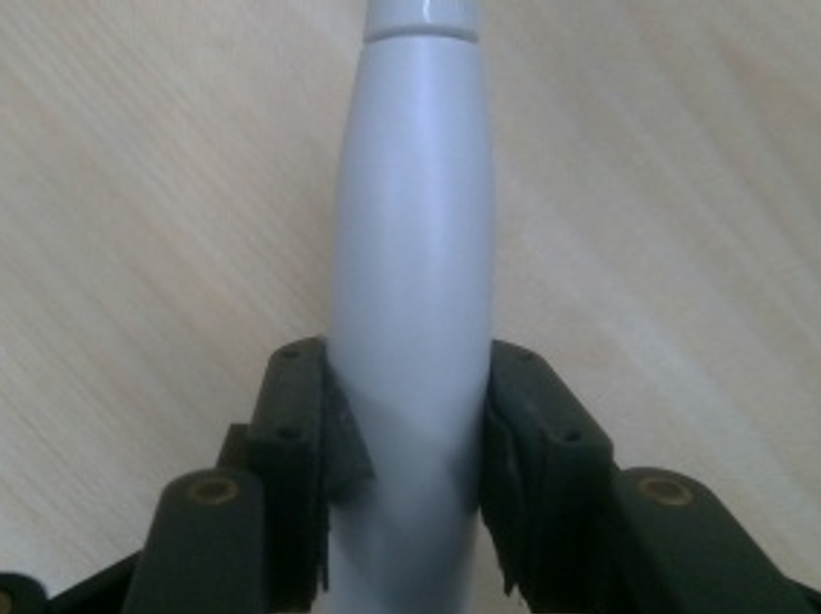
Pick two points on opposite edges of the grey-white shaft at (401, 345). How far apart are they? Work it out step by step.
True size ≈ 2.3 cm
Edges: (329, 345), (488, 345)
Size in pixels = 488 - 329 = 159 px
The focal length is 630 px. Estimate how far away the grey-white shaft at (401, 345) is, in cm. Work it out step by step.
Distance = focal length · true size / size in pixels = 630 · 2.3 / 159 = 9.1 cm
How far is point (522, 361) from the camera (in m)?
0.094
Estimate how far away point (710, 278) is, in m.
0.141
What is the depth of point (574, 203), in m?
0.141
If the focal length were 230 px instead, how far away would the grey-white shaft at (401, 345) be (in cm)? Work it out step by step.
Distance = focal length · true size / size in pixels = 230 · 2.3 / 159 = 3.3 cm
